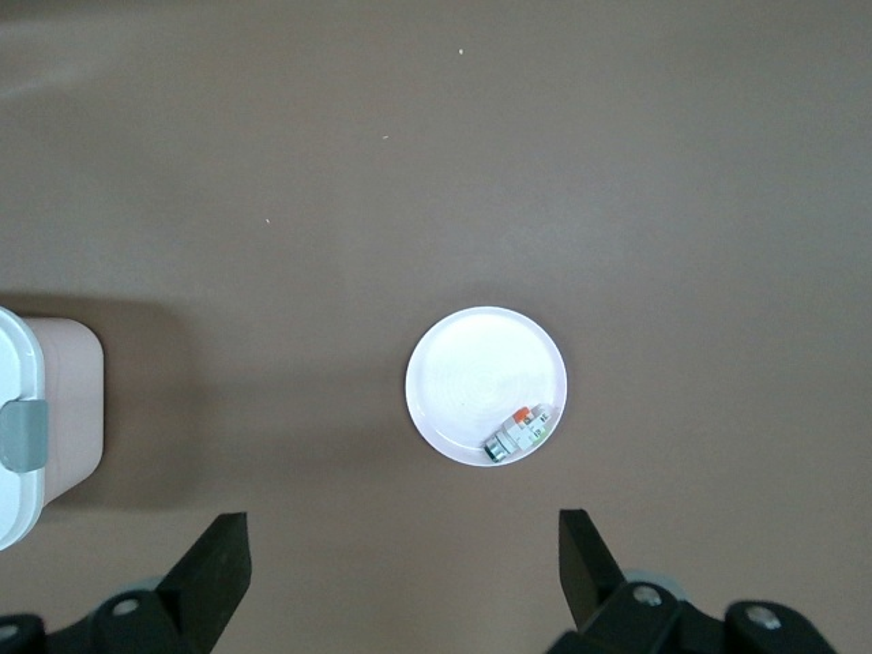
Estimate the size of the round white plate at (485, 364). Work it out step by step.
True span: about 18.3 cm
Edge pixels: (406, 386), (566, 386)
Apparent span = 566 - 406 = 160 px
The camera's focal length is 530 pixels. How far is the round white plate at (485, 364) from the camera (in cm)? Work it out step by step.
Depth = focal length * true span / apparent span = 530 * 18.3 / 160 = 60.6 cm
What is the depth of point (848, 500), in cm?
61.8
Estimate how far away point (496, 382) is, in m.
0.615
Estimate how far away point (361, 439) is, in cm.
62.6
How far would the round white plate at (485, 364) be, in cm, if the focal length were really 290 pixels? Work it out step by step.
Depth = focal length * true span / apparent span = 290 * 18.3 / 160 = 33.2 cm
